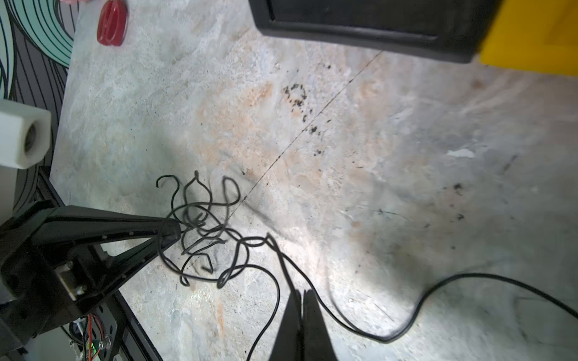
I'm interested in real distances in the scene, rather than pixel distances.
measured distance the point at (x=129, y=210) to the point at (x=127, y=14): 239 mm
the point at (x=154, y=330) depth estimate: 245 mm
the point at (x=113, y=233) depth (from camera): 165 mm
